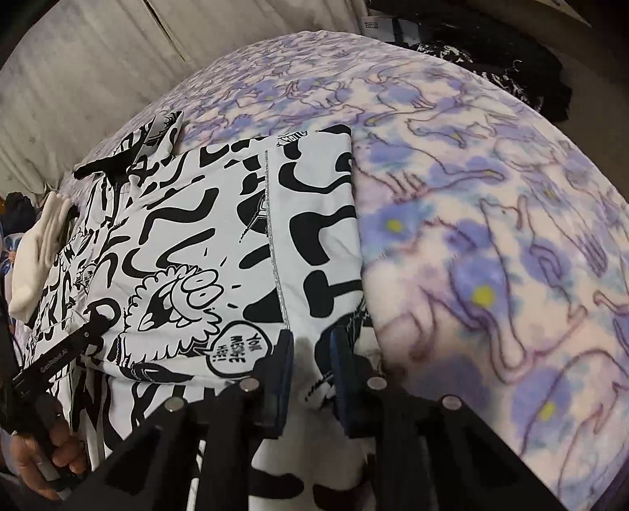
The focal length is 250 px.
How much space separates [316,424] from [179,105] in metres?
0.742

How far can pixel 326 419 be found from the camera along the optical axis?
3.99 inches

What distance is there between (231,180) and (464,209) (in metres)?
0.209

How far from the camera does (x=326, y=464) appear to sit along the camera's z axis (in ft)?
0.284

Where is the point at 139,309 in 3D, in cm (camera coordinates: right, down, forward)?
(-15.9, 4.7, 18.2)

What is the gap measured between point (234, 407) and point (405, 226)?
0.470 feet

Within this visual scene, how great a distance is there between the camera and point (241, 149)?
0.271 m

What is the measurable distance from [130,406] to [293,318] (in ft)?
0.548

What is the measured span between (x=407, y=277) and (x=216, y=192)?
7.54 inches

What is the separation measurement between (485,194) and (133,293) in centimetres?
32.0

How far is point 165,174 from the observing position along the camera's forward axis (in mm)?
295

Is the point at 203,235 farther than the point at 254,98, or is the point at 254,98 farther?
the point at 254,98

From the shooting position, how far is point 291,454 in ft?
0.298

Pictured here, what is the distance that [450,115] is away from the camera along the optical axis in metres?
0.222

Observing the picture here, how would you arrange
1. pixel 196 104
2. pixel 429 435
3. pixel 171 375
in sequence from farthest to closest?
pixel 196 104 > pixel 171 375 > pixel 429 435

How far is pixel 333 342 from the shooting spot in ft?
0.351

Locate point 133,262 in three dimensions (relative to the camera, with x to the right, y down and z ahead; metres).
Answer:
(-0.190, 0.004, 0.213)

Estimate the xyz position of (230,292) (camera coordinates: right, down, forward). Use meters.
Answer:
(-0.058, 0.025, 0.165)

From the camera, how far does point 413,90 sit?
10.32 inches

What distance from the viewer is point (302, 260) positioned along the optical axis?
15.7 cm

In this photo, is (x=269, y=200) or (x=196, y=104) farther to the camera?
(x=196, y=104)

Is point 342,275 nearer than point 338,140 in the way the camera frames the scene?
Yes

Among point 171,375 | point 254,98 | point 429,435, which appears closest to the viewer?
point 429,435
